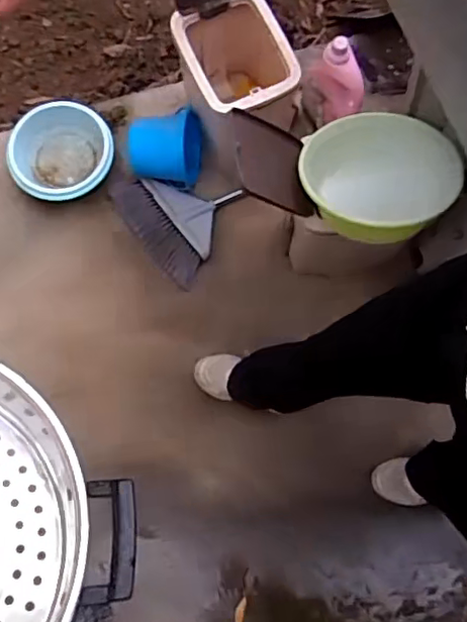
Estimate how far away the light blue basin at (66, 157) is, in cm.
156.8
